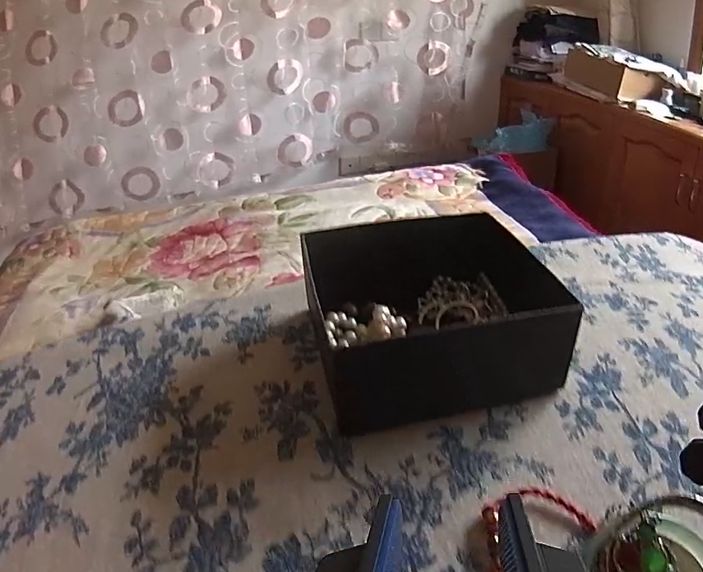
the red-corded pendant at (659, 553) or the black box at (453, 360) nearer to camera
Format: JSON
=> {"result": "red-corded pendant"}
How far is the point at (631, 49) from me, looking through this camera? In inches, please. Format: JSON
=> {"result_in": 69.4}
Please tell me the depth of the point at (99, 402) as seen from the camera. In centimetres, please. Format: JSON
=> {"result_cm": 28.4}
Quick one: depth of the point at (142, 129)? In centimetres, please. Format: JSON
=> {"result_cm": 184.7}
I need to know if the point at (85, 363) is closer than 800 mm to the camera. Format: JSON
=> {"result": true}
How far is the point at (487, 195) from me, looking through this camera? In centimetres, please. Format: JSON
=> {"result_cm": 132.6}
